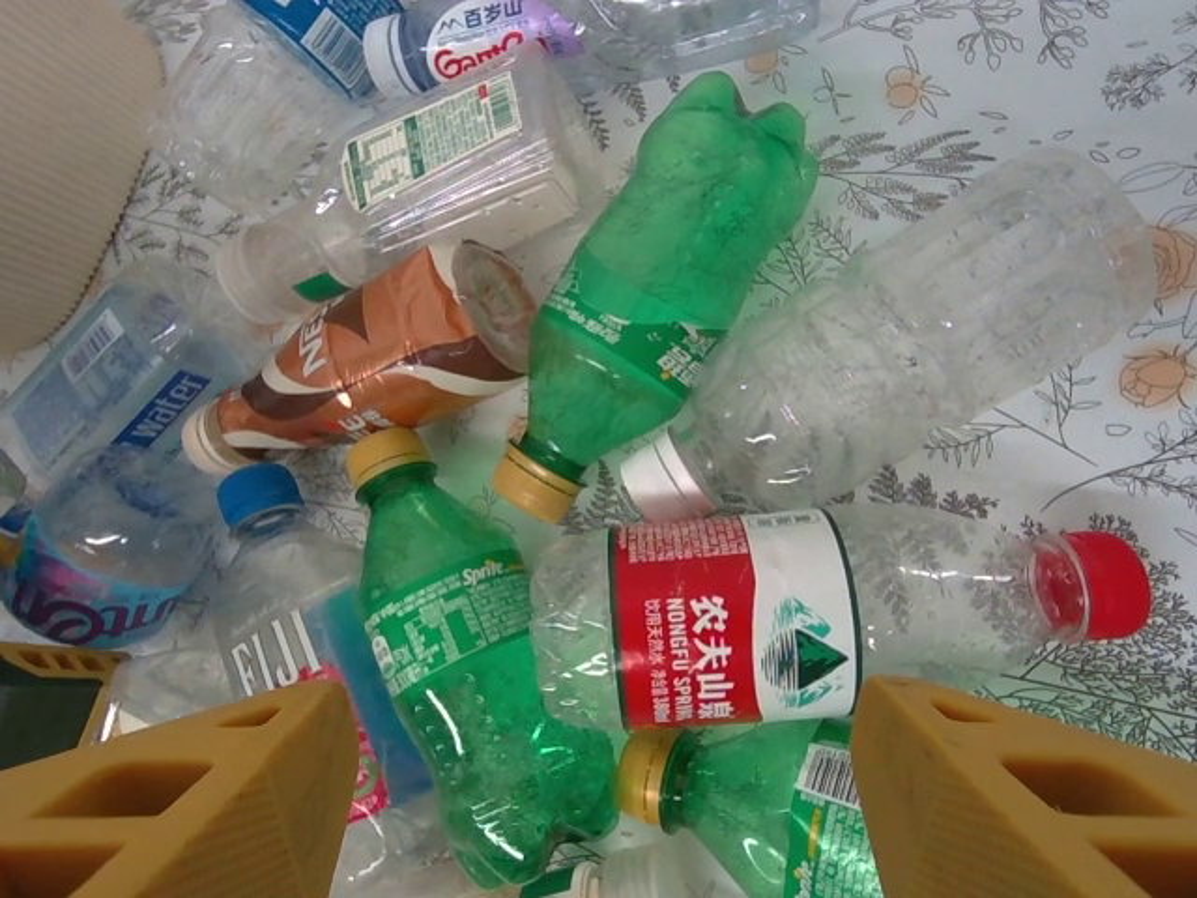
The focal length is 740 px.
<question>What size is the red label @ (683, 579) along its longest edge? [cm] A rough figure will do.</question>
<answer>6 cm</answer>
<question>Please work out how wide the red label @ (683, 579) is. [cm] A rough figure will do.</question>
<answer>4 cm</answer>
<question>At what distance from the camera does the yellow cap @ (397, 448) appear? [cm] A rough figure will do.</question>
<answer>27 cm</answer>
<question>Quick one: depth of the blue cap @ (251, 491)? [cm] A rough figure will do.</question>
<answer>30 cm</answer>
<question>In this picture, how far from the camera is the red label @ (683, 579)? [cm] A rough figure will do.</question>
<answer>20 cm</answer>
